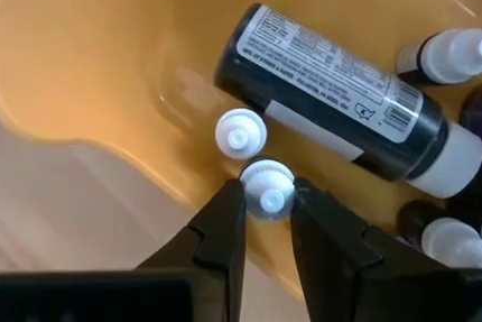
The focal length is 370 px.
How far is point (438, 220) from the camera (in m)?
0.128
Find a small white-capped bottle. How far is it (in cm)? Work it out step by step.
Pixel: (455, 55)
Opposite edges: (447, 30), (450, 83)
Apparent size = sqrt((450 - 447)^2 + (83 - 30)^2) = 53 px
Physical size ≈ 1.7 cm
Distance from the camera = focal length * physical size / apparent size = 370 * 1.7 / 53 = 11.9 cm
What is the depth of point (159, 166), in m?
0.109
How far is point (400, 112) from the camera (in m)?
0.118
